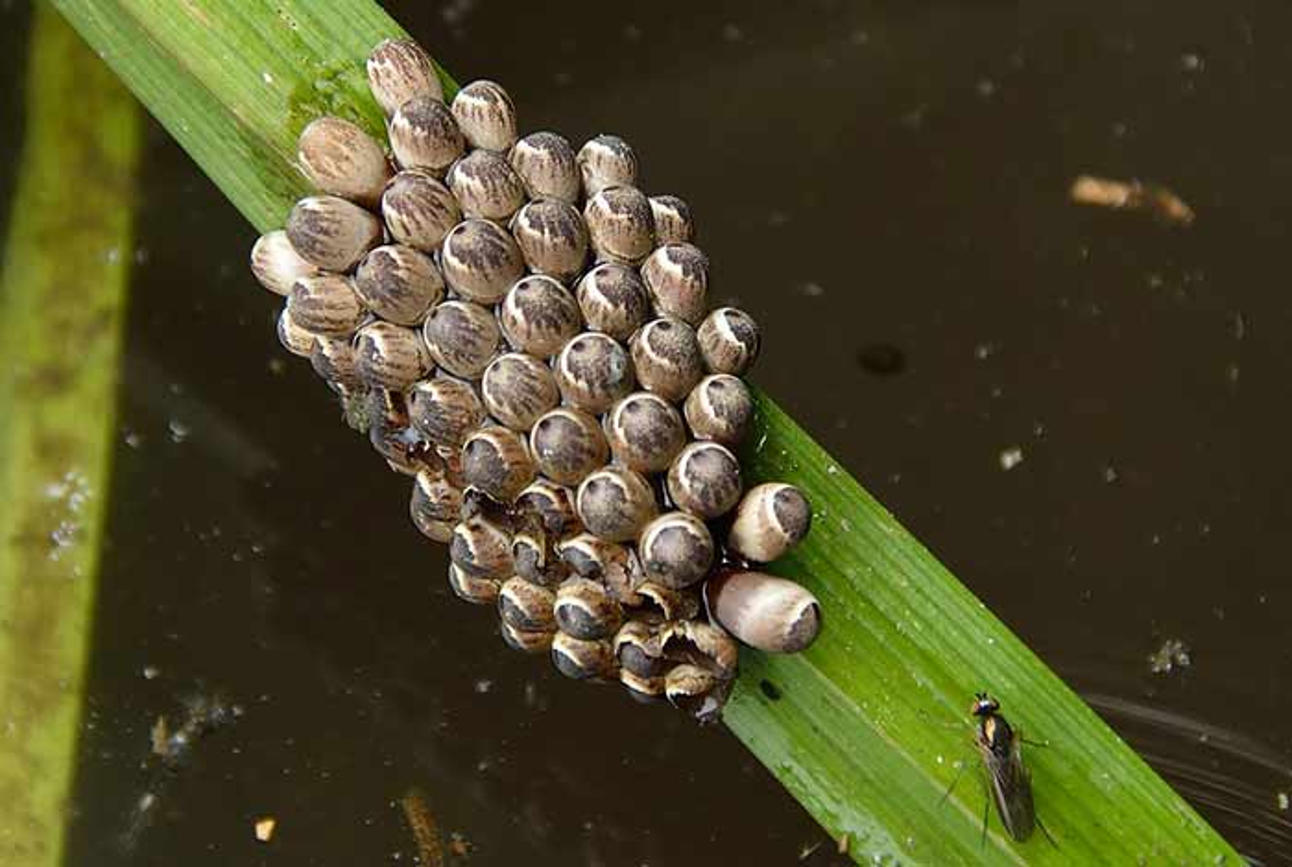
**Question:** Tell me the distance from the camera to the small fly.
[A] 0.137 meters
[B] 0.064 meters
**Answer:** [B] 0.064 meters

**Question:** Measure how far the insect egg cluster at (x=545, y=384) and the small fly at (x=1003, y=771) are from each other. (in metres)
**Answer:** 0.018 meters.

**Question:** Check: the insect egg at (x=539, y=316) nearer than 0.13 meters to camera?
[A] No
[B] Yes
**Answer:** [B] Yes

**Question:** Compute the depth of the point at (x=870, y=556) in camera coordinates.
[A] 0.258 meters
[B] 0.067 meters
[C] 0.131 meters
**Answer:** [B] 0.067 meters

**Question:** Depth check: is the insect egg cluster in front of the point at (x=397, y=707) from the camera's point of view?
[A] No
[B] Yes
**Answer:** [B] Yes

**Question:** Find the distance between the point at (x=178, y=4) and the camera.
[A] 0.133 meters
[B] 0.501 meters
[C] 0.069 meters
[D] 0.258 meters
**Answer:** [C] 0.069 meters

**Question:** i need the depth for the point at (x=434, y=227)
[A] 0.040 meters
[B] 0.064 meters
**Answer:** [B] 0.064 meters

